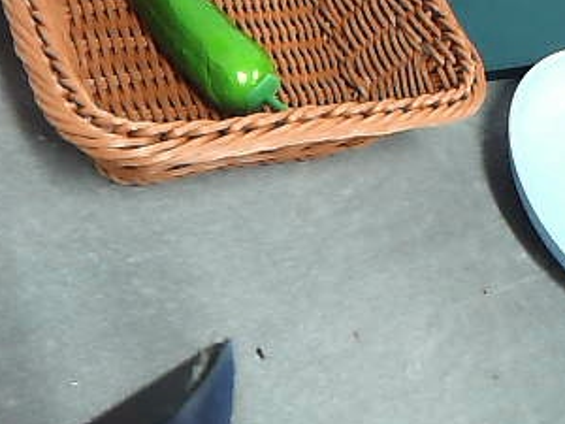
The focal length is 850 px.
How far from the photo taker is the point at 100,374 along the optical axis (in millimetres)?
330

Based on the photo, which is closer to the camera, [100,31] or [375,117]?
[375,117]

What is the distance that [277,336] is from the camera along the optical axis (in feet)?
1.170

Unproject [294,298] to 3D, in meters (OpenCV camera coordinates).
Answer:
(0.005, 0.037, 0.369)

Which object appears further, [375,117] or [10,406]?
[375,117]

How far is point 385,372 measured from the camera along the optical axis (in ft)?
1.181

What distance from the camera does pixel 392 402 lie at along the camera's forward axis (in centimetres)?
35.3

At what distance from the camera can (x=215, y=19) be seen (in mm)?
384

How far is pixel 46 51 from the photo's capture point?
0.326m

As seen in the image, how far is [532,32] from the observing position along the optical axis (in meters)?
0.519

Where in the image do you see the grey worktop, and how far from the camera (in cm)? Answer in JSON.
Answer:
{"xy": [373, 343], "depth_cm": 36.6}

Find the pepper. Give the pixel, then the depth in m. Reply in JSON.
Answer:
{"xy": [187, 4], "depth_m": 0.387}

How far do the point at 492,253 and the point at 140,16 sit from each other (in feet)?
0.662

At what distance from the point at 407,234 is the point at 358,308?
0.168 feet

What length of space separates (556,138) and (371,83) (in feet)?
0.398

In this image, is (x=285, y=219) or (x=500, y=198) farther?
(x=500, y=198)

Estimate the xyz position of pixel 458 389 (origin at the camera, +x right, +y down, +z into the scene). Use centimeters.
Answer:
(7.6, 7.7, 36.5)

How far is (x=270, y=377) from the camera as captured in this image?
0.346 meters
